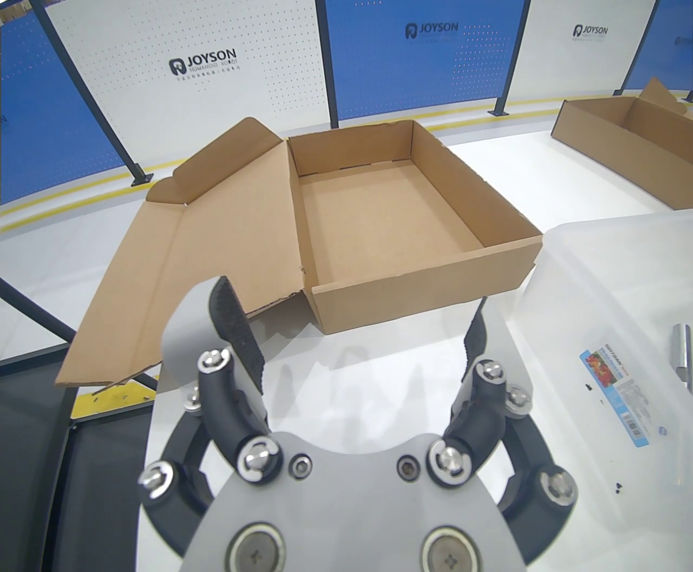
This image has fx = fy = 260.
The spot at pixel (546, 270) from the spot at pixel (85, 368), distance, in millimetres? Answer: 405 millimetres
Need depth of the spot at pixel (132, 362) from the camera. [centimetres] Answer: 25.2 centimetres
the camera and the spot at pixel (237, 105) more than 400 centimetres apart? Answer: no
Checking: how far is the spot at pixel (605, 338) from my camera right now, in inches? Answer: 5.7 inches
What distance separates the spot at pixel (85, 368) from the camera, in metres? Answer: 0.230 metres
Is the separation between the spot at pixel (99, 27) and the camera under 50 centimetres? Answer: no
